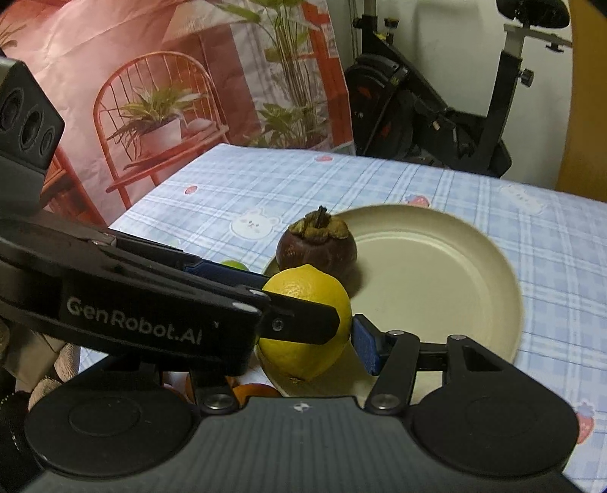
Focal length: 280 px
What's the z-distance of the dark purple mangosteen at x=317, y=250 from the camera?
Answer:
19.9 centimeters
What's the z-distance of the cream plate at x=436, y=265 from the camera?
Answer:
21.0 centimeters
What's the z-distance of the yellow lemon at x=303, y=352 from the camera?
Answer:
13.0 centimeters
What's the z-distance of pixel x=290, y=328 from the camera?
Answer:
12.0 centimeters
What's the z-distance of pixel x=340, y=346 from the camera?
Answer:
13.6 centimeters
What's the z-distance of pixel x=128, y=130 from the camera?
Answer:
71.2 centimeters
